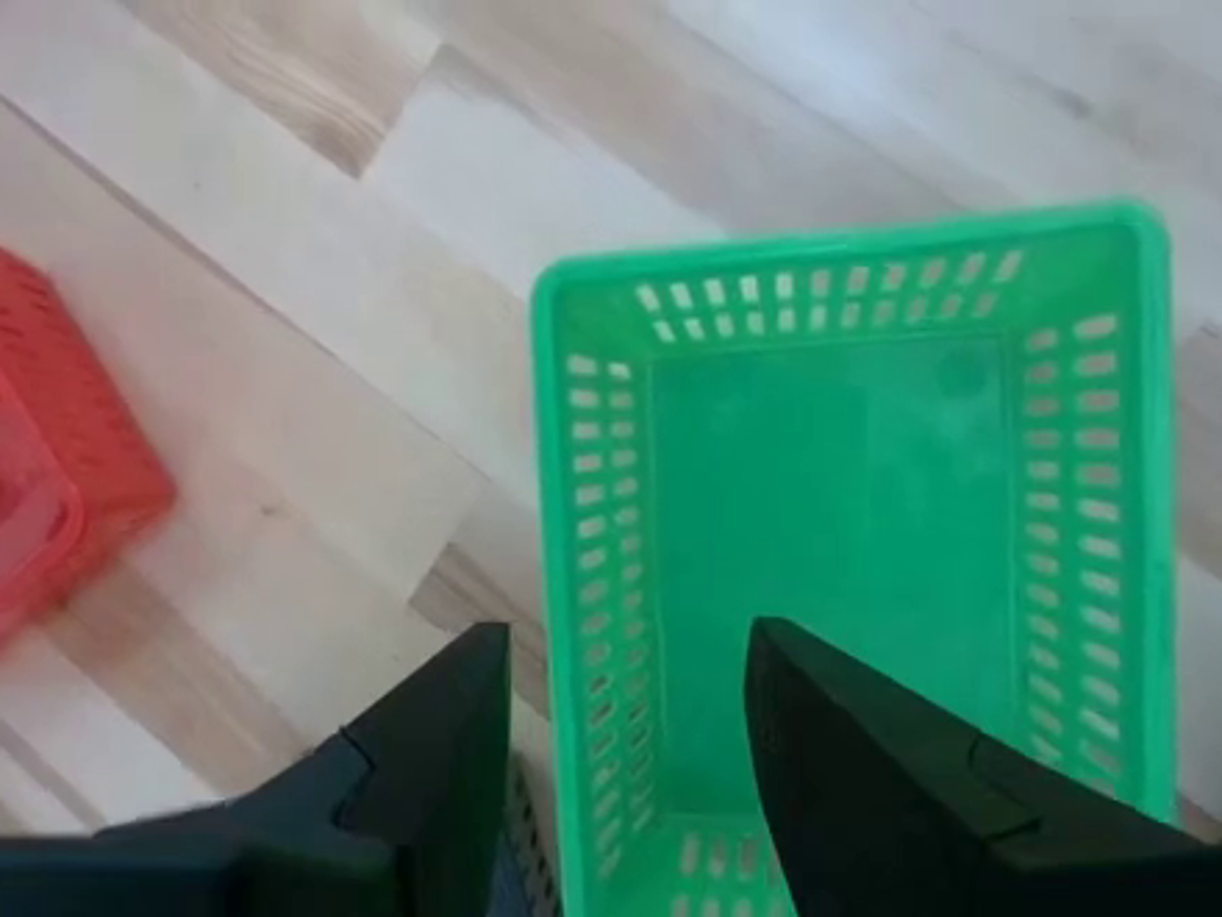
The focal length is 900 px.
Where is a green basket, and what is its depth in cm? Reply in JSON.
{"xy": [587, 807], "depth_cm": 18.6}
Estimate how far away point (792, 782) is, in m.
0.088
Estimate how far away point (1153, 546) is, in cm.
15.4
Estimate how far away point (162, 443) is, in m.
0.273
